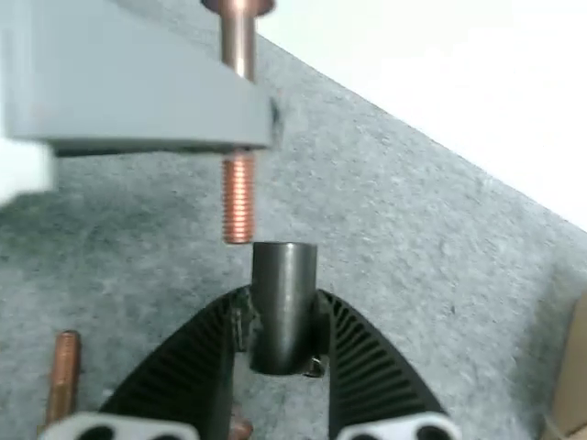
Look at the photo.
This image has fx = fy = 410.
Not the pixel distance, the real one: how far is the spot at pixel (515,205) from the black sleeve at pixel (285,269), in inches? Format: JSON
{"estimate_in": 14.0}
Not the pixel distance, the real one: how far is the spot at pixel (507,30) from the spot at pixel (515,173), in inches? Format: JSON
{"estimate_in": 5.4}
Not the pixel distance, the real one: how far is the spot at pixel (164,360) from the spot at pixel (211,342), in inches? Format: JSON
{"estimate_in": 0.5}
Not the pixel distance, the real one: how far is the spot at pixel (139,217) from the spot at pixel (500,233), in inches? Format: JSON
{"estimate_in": 11.2}
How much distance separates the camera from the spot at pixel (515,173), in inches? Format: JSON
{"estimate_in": 16.6}
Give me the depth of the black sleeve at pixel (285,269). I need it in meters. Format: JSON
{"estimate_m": 0.108}
